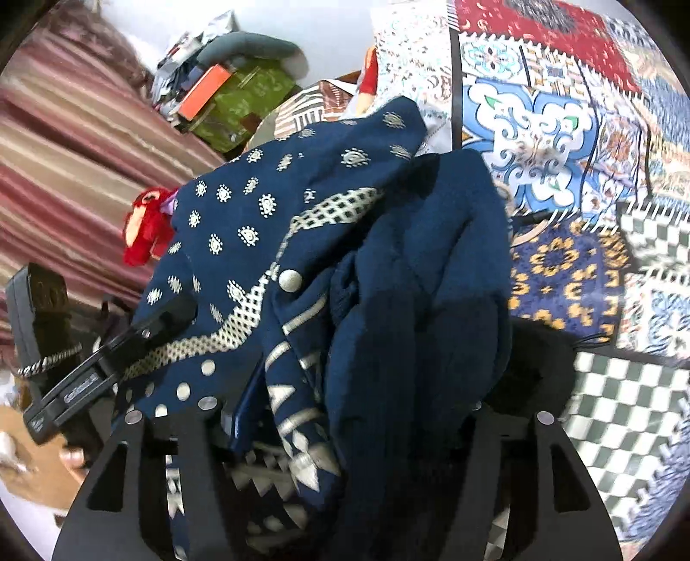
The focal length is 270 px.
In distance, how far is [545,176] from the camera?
126 millimetres

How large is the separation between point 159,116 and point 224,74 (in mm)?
506

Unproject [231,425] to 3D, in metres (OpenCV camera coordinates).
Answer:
(-0.032, 0.041, 0.067)

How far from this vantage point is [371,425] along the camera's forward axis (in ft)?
0.219

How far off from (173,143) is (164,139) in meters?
0.056

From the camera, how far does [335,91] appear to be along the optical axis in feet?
1.597

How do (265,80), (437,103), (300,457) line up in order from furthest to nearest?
(265,80), (437,103), (300,457)

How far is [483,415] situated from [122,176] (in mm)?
1588

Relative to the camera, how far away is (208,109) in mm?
916

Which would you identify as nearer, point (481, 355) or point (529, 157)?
point (481, 355)

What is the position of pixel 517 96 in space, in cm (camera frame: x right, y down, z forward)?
(12.1, -12.8, 11.3)

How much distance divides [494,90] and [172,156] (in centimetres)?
150.8

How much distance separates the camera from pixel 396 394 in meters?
0.070

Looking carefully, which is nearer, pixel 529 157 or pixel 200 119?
pixel 529 157

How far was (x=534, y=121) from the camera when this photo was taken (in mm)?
121

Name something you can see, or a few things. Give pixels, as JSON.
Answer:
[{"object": "patchwork-print bedspread", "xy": [560, 143]}]

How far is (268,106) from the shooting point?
99.7cm

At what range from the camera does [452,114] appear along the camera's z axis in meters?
0.150
